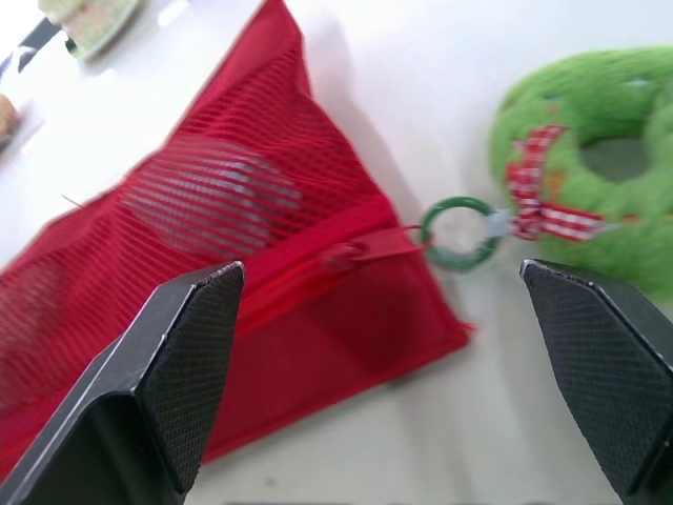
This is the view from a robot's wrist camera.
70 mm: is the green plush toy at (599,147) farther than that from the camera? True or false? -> True
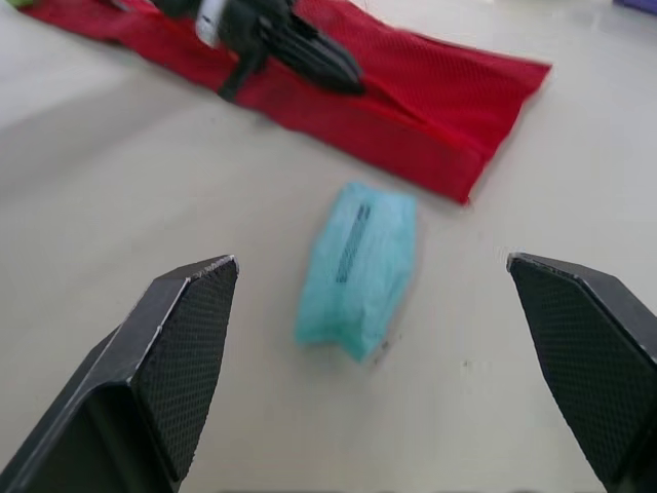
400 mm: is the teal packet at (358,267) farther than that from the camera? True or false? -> False
